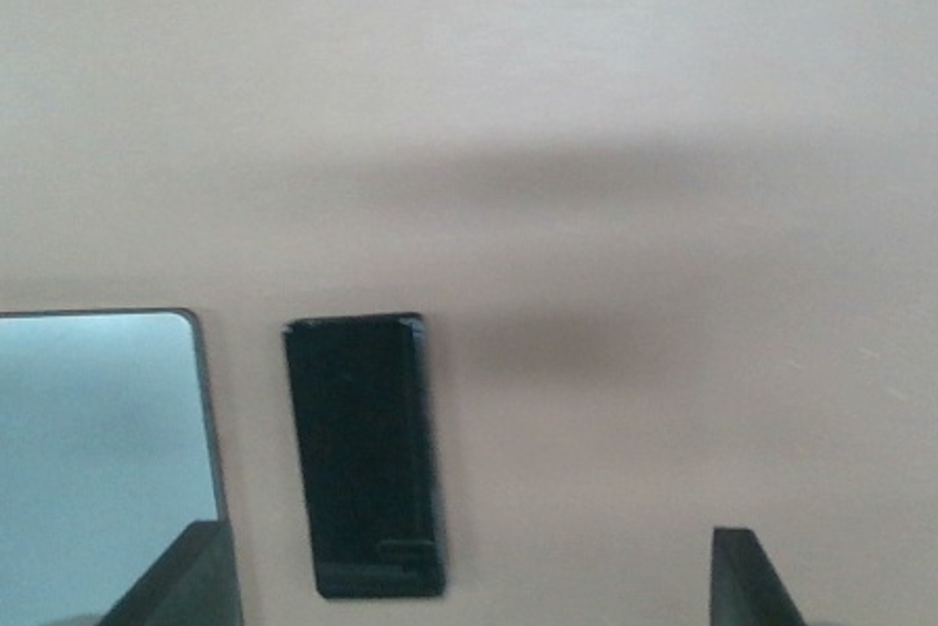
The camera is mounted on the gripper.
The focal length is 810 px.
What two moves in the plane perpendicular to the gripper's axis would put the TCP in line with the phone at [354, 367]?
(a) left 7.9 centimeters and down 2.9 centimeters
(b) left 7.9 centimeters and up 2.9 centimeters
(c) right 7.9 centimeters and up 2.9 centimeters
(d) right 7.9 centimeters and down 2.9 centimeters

(a)

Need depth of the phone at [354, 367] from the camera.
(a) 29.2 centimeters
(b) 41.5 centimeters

(b)

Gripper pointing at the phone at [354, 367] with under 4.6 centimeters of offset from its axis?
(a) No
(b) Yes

(a)

